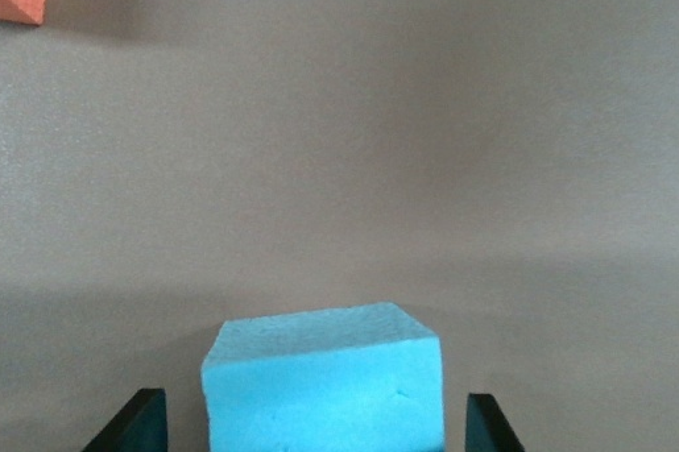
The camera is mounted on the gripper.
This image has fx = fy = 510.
**sideways and vertical correction to aim the gripper at the light blue block at [323, 411]? Give it in cm. Reply in plain English.**
0.4 cm to the right and 2.3 cm up, roughly.

